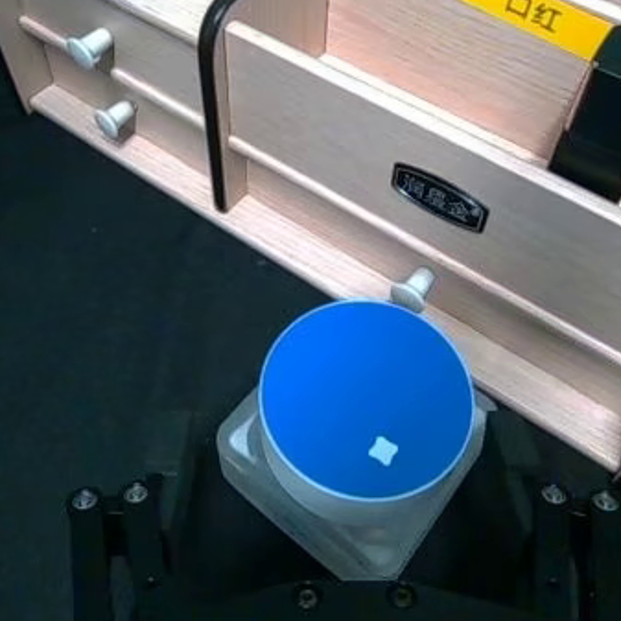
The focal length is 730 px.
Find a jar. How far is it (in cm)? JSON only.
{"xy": [367, 421], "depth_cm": 17.5}
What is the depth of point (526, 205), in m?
0.19
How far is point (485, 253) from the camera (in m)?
0.21
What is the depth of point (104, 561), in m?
0.12
